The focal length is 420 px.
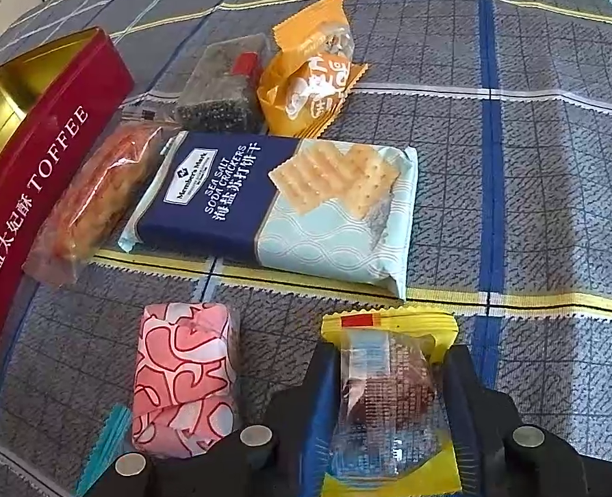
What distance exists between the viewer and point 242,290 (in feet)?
0.52

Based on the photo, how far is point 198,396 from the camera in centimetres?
11.5

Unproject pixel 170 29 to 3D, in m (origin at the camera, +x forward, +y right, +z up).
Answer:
(0.303, -0.119, 0.177)

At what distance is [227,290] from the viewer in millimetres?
159

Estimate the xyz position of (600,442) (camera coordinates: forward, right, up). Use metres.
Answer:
(0.096, 0.087, -0.061)

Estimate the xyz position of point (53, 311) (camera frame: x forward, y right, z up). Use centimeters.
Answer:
(18.0, -12.7, -3.0)

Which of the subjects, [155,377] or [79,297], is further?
[79,297]

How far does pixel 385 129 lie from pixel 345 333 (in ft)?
0.35

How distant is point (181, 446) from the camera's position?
0.11 meters

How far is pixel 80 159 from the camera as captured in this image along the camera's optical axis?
234 millimetres

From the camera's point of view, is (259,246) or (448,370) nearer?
(448,370)

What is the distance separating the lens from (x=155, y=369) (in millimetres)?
121

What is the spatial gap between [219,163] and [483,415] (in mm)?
139

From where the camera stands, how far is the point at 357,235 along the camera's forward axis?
13.9 centimetres

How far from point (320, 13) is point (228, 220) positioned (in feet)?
0.34

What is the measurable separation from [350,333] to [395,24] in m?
0.20

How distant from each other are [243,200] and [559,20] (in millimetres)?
223

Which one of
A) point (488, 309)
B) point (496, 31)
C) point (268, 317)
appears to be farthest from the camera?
point (496, 31)

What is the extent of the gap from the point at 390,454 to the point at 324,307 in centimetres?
5.9

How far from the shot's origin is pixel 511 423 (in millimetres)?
77

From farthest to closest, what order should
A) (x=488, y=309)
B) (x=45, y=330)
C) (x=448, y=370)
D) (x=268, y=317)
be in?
(x=45, y=330) → (x=268, y=317) → (x=488, y=309) → (x=448, y=370)

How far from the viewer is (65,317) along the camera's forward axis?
6.91 inches

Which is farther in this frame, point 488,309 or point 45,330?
point 45,330
